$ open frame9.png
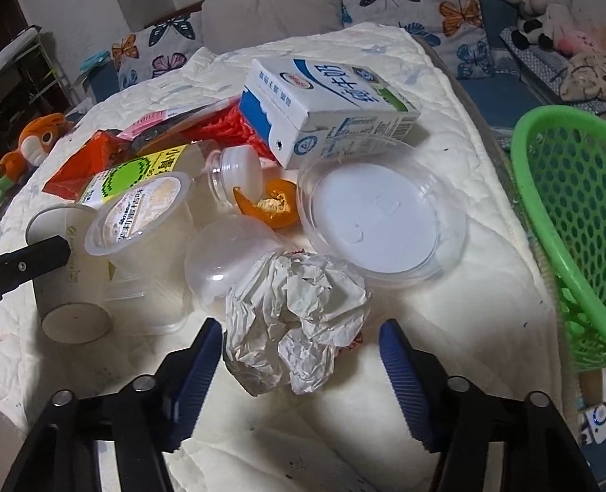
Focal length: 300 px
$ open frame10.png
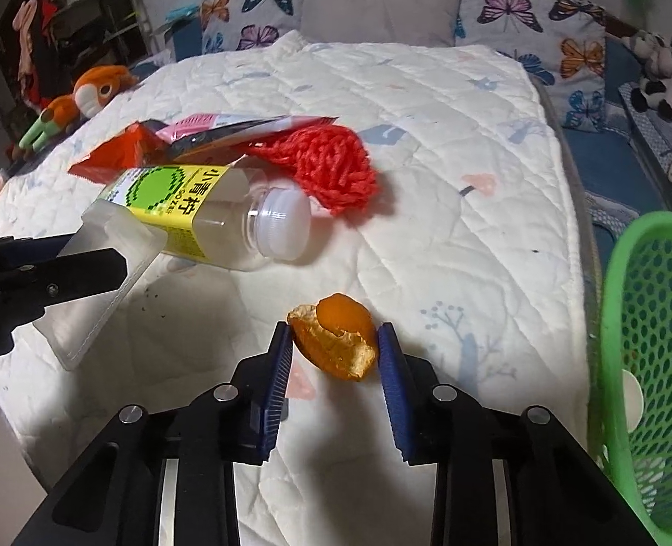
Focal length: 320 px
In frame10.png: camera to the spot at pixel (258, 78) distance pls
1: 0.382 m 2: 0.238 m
1
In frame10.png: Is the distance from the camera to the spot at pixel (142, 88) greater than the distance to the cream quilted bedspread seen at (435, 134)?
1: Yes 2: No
1
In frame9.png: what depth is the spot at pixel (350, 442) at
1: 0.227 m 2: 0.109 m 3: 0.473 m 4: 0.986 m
2
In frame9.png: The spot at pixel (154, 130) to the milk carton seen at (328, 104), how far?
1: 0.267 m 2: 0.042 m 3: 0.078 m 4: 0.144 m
4
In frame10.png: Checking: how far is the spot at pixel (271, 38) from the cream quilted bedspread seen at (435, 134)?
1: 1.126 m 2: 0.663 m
1
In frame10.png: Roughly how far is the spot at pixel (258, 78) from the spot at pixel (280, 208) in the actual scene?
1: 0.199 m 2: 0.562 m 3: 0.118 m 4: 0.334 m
4
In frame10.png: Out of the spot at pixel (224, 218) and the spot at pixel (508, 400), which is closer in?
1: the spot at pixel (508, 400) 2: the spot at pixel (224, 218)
1
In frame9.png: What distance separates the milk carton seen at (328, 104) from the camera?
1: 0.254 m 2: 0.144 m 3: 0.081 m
2
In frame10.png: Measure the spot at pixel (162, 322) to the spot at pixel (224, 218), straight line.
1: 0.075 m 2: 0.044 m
1
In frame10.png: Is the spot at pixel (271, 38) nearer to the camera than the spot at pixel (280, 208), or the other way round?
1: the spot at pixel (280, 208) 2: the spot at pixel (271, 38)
1
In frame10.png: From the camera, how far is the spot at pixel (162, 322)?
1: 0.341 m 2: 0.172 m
2
